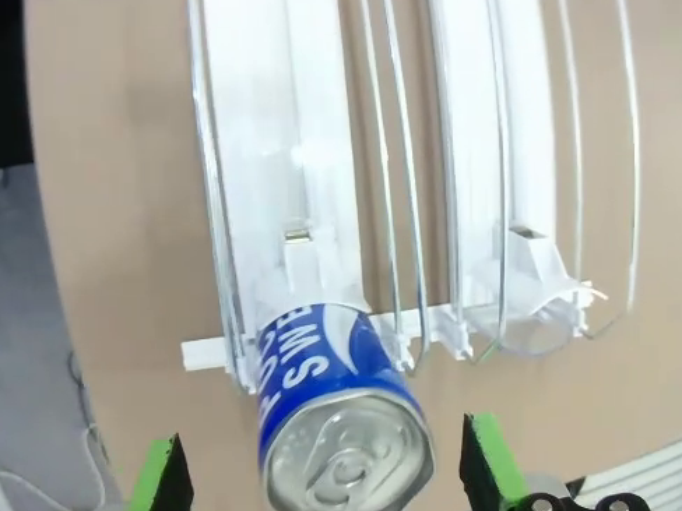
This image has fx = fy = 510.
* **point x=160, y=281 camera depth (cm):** 25.7
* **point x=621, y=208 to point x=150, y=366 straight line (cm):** 30.4
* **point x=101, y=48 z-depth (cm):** 22.5
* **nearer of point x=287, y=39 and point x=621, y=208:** point x=287, y=39
